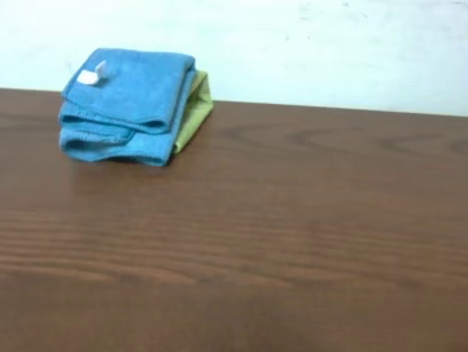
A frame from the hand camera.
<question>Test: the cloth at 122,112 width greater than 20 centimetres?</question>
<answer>no</answer>
